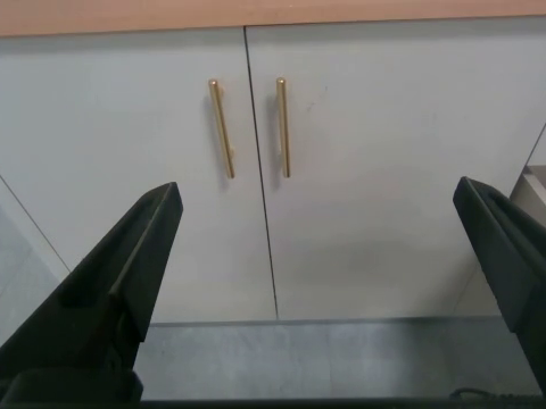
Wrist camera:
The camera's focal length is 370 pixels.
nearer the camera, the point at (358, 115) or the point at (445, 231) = the point at (358, 115)
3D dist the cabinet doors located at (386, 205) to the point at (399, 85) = 20 centimetres
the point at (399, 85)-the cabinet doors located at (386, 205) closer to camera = the point at (399, 85)
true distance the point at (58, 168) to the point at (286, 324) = 62 centimetres
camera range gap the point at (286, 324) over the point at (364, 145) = 41 centimetres
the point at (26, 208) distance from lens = 60 centimetres
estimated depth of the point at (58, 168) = 54 centimetres
